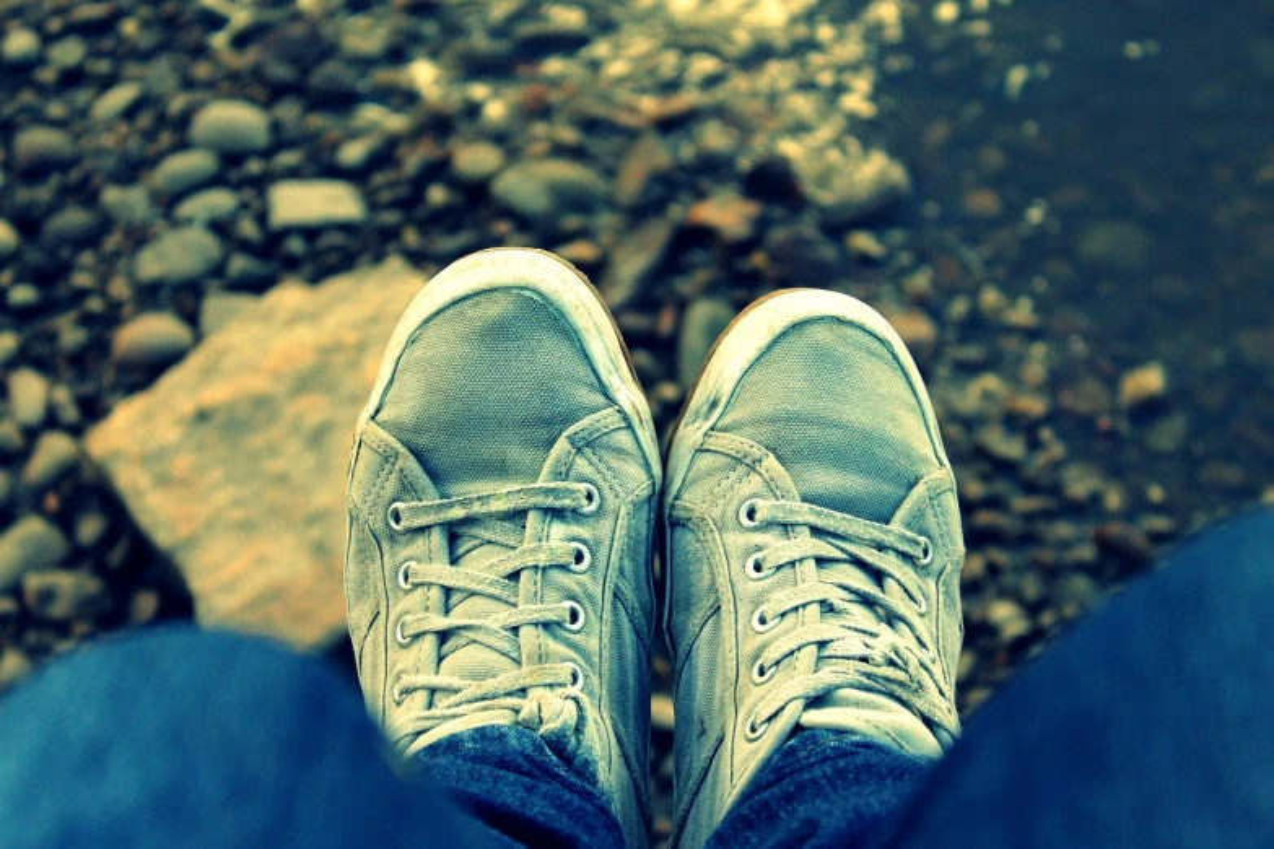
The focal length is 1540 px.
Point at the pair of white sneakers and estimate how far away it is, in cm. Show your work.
Pixel: (584, 508)
Opposite edges: (350, 478), (955, 596)
Size in pixels = √((955 - 350)² + (596 - 478)²) = 616 px
Physical size ≈ 22.1 cm
Depth = focal length × physical size / size in pixels = 1540 × 22.1 / 616 = 55.2 cm
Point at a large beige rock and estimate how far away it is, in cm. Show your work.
Pixel: (259, 454)
Opposite edges: (204, 623), (334, 278)
Size in pixels = √((334 - 204)² + (623 - 278)²) = 369 px
Physical size ≈ 15.0 cm
Depth = focal length × physical size / size in pixels = 1540 × 15.0 / 369 = 62.6 cm
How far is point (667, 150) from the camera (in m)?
0.68
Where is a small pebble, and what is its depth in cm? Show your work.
Pixel: (152, 342)
Opposite edges: (111, 352), (194, 332)
Size in pixels = √((194 - 111)² + (352 - 332)²) = 85 px
Physical size ≈ 3.6 cm
Depth = focal length × physical size / size in pixels = 1540 × 3.6 / 85 = 65.2 cm
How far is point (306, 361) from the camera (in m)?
0.64
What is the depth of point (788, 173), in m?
0.67
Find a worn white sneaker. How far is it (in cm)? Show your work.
Pixel: (506, 522)
Opposite edges: (487, 254), (633, 844)
Size in pixels = √((633 - 487)² + (844 - 254)²) = 608 px
Physical size ≈ 21.7 cm
Depth = focal length × physical size / size in pixels = 1540 × 21.7 / 608 = 55.0 cm
